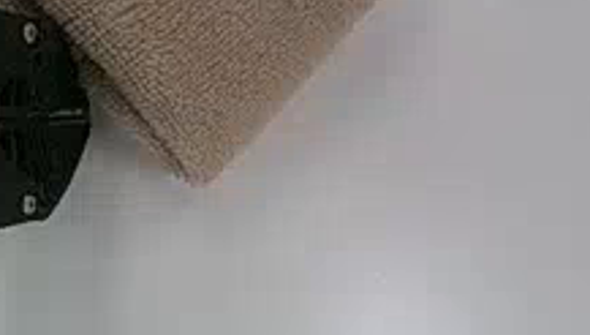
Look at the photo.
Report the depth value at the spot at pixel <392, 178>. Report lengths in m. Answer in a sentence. In this image, the depth of the spot at pixel <392, 178> is roughly 0.265 m.
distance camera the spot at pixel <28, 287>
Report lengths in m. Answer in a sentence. In this image, the depth of the spot at pixel <28, 287> is roughly 0.193 m.
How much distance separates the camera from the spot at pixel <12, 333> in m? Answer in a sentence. The depth of the spot at pixel <12, 333> is 0.190 m.
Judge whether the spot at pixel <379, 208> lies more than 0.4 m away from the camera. no
